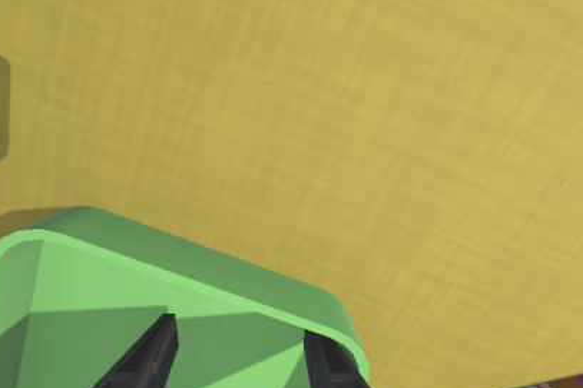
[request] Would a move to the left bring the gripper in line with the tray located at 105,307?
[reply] yes
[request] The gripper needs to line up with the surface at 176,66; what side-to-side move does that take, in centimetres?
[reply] 2.0 centimetres to the left, more or less.
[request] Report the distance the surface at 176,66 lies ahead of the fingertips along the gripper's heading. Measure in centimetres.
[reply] Approximately 1.2 centimetres.
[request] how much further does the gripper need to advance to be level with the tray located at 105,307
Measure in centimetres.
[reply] Around 0.6 centimetres to go.
